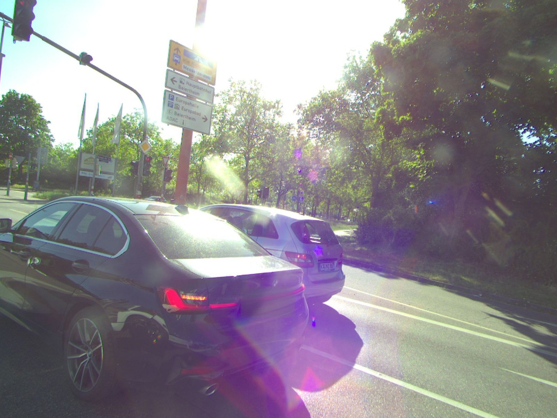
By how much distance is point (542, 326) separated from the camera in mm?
6635

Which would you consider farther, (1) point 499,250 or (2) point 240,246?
(1) point 499,250

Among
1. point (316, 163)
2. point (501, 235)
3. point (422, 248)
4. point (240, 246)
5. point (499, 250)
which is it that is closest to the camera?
point (240, 246)

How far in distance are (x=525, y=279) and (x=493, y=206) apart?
739 cm

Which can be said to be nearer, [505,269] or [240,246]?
[240,246]

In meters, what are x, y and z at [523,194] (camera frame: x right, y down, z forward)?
(10.50, -0.58, 14.06)

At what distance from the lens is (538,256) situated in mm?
11059

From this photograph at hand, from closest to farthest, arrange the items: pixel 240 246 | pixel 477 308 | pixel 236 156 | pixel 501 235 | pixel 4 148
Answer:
pixel 240 246 → pixel 477 308 → pixel 501 235 → pixel 236 156 → pixel 4 148

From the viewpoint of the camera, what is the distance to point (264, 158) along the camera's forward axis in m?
36.3

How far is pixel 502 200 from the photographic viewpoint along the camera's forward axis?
601 inches

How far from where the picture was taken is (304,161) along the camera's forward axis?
1254 inches

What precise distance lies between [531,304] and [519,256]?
3.55m

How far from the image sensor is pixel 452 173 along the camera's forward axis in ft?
42.1

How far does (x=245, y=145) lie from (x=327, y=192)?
9.81m

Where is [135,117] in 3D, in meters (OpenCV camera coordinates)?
(-16.29, -10.00, 40.92)

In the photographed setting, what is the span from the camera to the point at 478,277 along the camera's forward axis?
446 inches

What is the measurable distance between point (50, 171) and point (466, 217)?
68524mm

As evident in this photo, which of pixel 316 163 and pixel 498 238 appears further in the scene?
pixel 316 163

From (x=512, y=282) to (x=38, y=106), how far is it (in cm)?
6841

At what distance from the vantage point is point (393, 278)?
35.6 feet

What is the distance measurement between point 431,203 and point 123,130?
36.2 m

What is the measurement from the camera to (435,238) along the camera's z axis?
14428 mm

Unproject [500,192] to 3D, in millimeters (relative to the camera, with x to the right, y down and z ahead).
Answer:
(10325, -745, 15311)
